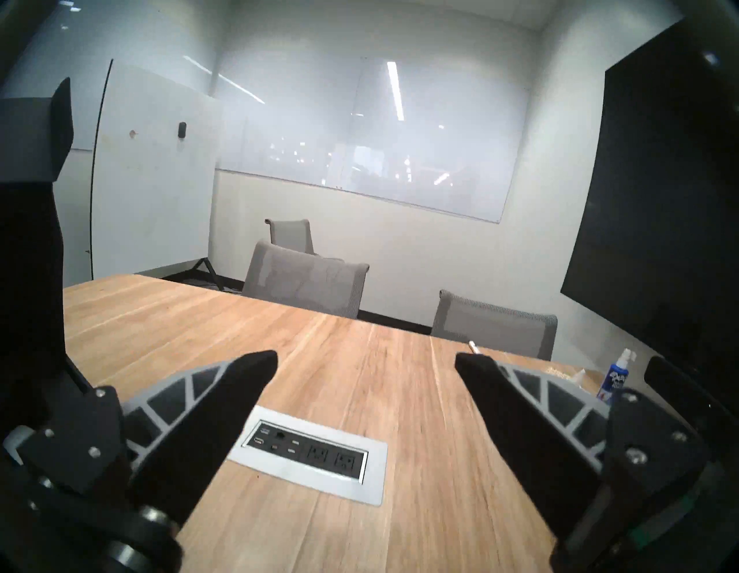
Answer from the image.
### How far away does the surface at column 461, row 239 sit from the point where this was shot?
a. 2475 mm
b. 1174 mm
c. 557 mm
a

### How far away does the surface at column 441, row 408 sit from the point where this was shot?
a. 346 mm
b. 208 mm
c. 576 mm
c

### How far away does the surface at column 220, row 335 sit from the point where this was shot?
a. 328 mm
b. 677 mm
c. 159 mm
b

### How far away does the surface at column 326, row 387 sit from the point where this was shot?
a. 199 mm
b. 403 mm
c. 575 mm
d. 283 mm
c

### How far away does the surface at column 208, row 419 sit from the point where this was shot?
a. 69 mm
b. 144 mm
a

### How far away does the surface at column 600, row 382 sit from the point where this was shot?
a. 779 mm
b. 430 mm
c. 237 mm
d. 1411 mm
a

